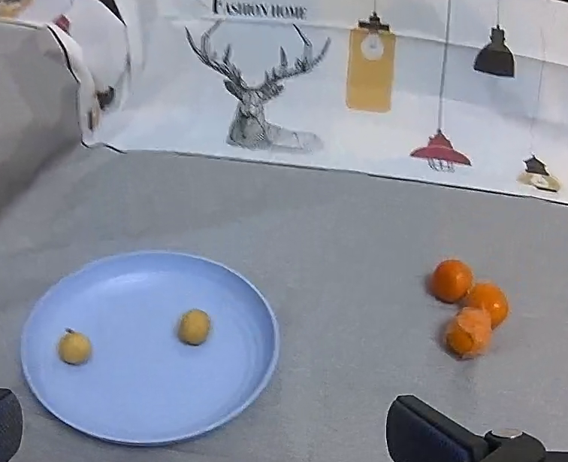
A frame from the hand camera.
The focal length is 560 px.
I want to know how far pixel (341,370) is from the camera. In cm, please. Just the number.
43.2
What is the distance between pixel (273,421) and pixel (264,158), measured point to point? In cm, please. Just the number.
37.6
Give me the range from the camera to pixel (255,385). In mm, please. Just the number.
394
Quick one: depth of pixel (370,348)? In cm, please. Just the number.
45.2
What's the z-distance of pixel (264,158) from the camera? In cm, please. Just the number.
68.9
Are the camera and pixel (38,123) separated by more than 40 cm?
yes
